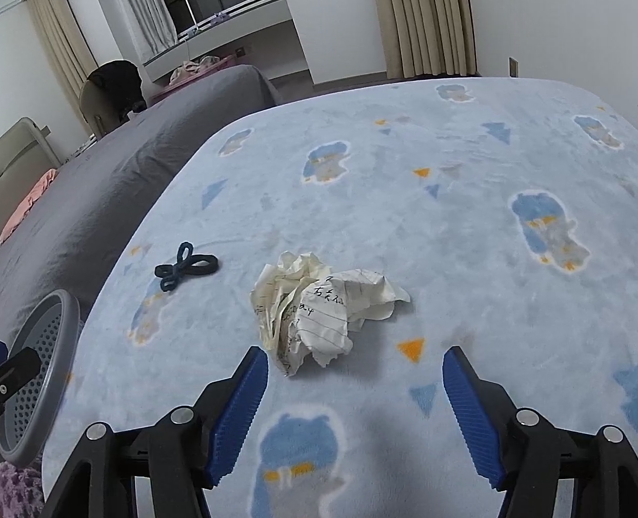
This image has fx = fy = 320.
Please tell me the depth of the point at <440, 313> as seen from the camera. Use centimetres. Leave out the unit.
17.7
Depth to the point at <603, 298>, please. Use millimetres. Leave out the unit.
139
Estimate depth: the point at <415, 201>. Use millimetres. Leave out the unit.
250
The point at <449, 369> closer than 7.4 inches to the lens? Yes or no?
yes
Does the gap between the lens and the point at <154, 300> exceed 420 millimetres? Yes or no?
no
